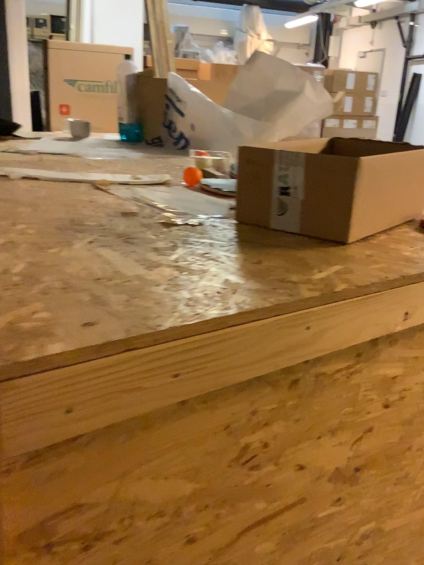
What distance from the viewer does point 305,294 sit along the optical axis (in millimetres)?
601

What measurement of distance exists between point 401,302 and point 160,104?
5.90 feet

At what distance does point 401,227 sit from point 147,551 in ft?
2.04

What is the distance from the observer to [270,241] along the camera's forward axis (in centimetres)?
80

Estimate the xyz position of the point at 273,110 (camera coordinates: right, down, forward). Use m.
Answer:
(0.21, -0.60, 1.99)

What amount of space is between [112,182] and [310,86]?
1.09 meters

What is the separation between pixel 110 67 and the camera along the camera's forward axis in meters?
4.18

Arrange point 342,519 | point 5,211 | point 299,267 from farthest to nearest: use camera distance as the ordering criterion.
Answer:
point 5,211 → point 342,519 → point 299,267

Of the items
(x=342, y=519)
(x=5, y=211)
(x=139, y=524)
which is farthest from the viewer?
(x=5, y=211)

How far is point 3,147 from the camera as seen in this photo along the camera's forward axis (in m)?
1.70

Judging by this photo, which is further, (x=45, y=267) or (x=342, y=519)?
(x=342, y=519)

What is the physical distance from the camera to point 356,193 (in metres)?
0.80

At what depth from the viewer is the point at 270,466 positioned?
667 millimetres

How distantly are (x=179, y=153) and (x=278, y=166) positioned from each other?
1242 mm

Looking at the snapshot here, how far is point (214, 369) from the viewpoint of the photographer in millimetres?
534

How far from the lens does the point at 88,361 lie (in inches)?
17.8

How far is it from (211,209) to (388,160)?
0.30 meters

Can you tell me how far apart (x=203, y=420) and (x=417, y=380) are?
1.27ft

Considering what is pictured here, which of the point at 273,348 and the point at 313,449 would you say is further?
the point at 313,449

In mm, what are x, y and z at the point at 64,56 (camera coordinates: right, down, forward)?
(-1038, -1590, 4081)

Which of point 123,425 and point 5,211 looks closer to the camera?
point 123,425

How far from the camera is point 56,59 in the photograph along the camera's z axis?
160 inches

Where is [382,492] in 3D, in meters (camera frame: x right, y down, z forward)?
(0.26, 0.32, 0.85)
